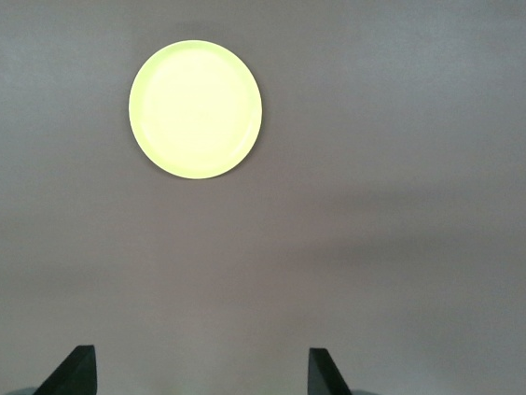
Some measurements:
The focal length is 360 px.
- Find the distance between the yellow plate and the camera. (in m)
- 0.51 m
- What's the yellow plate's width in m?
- 0.19 m
